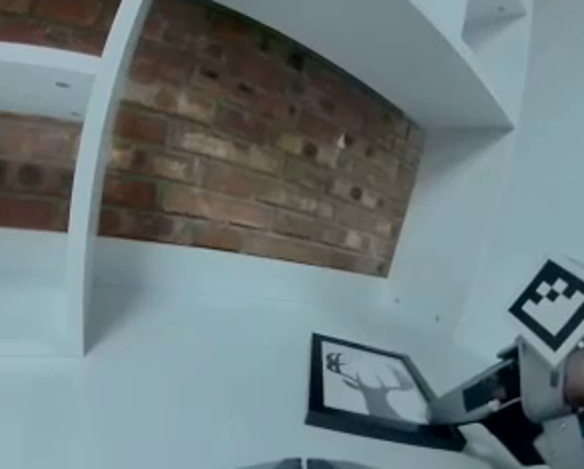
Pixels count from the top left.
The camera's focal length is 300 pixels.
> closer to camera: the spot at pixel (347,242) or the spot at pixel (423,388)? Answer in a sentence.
The spot at pixel (423,388) is closest.
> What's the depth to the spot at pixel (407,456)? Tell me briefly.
Roughly 192 millimeters.
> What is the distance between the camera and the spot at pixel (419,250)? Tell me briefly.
736 millimeters.
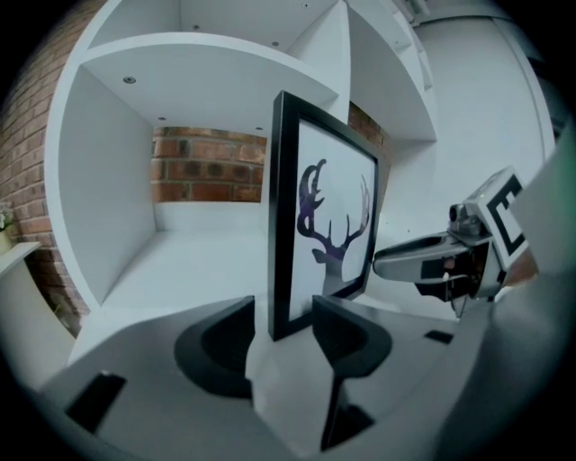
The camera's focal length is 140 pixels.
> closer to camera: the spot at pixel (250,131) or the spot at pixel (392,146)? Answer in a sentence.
The spot at pixel (250,131) is closest.
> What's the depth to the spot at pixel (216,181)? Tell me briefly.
Roughly 340 millimeters.
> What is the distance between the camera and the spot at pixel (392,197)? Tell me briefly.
616 millimeters.
